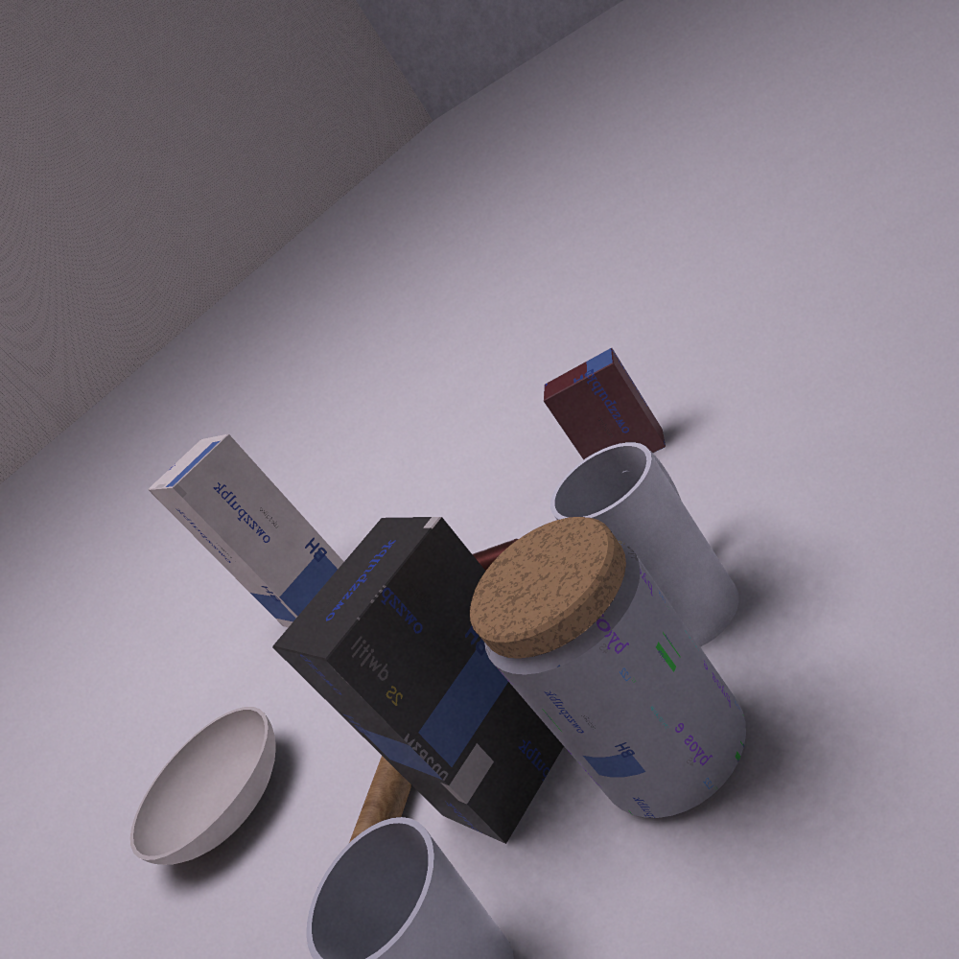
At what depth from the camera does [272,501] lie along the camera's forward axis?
0.778 meters

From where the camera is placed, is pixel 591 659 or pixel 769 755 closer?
pixel 591 659

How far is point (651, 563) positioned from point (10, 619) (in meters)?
1.474

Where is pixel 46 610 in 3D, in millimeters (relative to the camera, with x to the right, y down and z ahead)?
(-748, 226, 1460)

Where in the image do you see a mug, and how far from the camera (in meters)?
[652,531], 0.461 meters

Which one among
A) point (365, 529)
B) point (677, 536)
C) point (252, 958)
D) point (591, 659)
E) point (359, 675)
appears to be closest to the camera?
point (591, 659)

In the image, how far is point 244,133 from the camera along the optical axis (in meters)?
4.255

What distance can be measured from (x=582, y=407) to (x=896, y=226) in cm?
33.8

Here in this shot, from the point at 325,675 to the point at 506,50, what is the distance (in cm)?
458.6

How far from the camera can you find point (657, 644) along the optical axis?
0.380m

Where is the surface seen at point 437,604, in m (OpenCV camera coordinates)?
(-0.022, 0.066, 0.445)

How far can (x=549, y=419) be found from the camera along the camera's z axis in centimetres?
86.0

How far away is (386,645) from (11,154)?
3.996m

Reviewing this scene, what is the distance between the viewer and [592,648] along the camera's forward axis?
14.29 inches

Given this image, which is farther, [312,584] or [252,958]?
[312,584]

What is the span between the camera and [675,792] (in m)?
0.404

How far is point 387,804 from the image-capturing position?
1.707 ft

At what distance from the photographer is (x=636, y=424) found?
2.230ft
